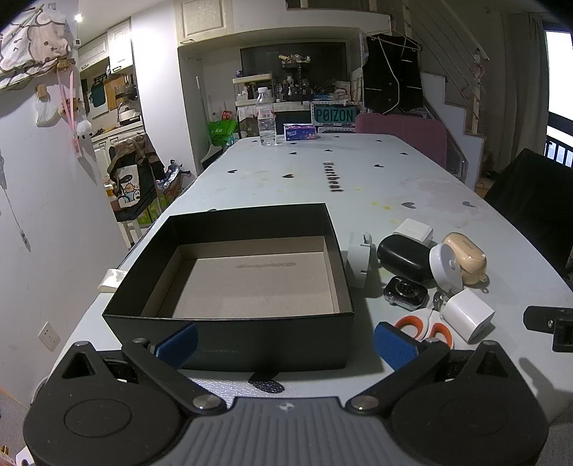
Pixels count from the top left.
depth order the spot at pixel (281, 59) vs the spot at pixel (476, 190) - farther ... The spot at pixel (476, 190).
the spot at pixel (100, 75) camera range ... 1.8m.
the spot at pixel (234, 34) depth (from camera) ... 1.4m.
